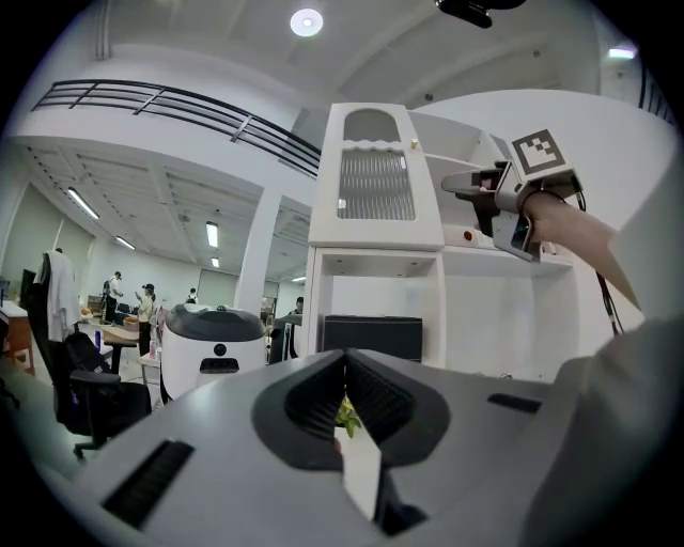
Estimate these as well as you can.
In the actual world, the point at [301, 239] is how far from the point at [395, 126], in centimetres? 306.4 centimetres
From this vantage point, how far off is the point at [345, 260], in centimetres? 38.0 centimetres
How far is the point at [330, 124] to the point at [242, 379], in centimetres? 67.8 centimetres
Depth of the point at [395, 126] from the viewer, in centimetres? 42.5 centimetres
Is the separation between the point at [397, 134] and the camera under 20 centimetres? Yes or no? no
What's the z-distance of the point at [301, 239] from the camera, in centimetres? 329.4 centimetres
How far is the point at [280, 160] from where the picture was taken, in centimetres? 197.6 centimetres
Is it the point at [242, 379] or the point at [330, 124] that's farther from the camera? the point at [330, 124]
